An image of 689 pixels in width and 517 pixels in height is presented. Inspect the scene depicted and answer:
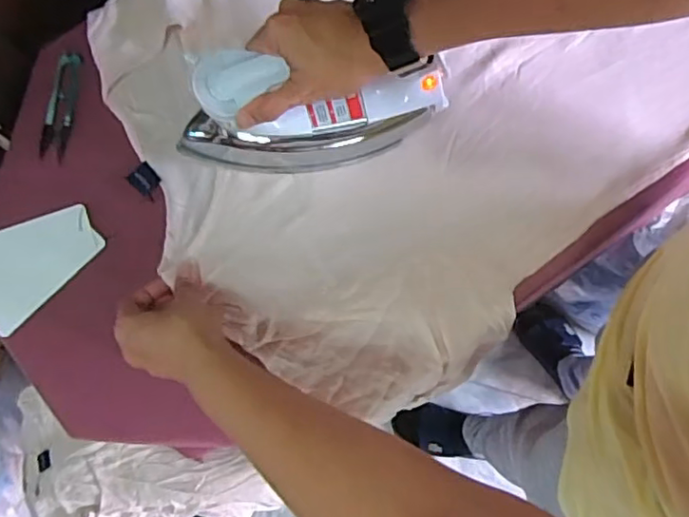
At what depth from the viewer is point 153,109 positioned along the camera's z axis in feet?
1.847

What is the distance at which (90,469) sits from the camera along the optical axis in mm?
796

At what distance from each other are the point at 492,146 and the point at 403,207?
10.6 cm

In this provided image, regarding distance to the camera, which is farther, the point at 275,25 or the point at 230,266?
the point at 230,266

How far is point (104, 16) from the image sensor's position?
1.865 feet

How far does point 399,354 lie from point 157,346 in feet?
0.677

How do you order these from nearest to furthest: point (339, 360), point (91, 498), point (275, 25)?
point (275, 25)
point (339, 360)
point (91, 498)

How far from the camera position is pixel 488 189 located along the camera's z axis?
1.825 ft

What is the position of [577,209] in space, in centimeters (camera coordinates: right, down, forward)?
(22.0, -4.6, 55.0)

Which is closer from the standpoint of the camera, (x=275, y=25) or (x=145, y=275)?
(x=275, y=25)

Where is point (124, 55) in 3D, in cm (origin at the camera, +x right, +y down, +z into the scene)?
(-20.5, -19.0, 56.5)

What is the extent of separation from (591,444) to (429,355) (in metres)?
0.149

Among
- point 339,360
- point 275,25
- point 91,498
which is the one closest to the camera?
point 275,25

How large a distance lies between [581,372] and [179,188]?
0.956 metres

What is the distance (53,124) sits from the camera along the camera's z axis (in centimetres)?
57.0

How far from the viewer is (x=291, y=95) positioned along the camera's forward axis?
439mm

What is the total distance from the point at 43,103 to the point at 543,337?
1051 millimetres

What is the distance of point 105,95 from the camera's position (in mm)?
563

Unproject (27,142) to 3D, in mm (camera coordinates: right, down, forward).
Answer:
(-293, -108, 562)

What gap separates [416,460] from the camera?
0.331 m

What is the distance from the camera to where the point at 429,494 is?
0.303 metres

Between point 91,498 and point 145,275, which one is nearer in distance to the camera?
point 145,275

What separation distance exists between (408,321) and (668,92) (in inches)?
13.51
